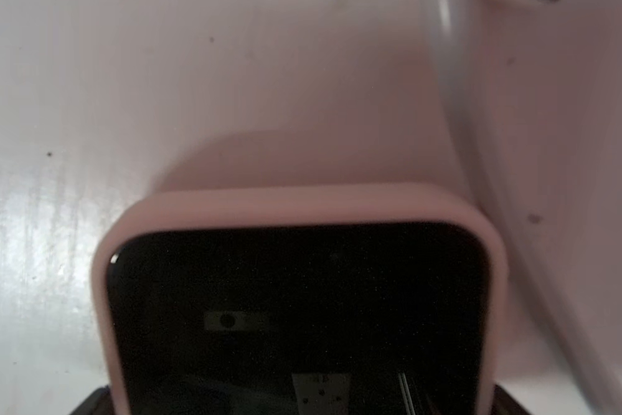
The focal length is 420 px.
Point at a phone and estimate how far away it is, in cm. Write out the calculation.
Position in the image: (300, 313)
Endpoints: (108, 369), (493, 369)
Size in the image = 493 - 108 = 385 px
Physical size ~ 7.3 cm
Distance = focal length * physical size / size in the image = 420 * 7.3 / 385 = 8.0 cm
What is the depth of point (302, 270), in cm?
7.5
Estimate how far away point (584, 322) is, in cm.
9.6
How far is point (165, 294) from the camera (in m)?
0.08
